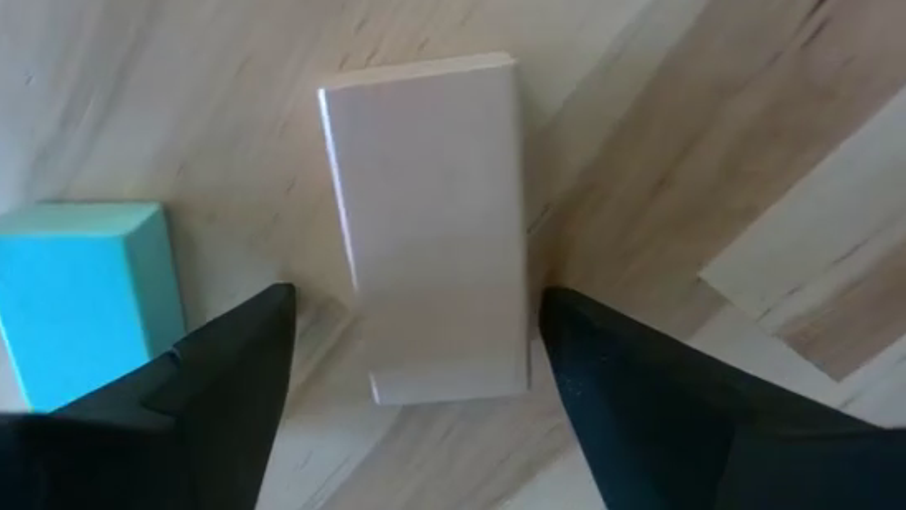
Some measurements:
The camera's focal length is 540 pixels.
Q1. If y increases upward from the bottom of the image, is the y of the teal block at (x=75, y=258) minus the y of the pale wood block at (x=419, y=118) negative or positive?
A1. negative

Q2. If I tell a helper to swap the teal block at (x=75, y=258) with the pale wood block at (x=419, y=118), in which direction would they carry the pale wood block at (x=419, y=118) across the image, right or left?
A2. left

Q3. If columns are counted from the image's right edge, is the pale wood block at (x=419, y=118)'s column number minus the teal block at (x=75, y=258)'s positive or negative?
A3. negative

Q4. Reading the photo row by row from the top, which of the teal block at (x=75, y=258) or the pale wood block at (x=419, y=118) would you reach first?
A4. the pale wood block

